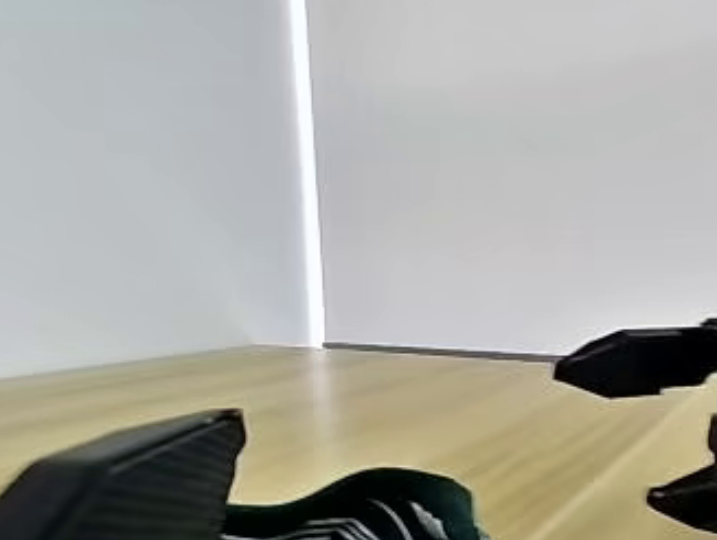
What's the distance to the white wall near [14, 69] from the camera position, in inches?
approximately 32 in
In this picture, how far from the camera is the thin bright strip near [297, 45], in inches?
approximately 43 in
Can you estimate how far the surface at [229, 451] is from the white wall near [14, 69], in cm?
approximately 82 cm
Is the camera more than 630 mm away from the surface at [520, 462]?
no
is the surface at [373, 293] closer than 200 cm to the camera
yes
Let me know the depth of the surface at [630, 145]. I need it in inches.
approximately 32 in
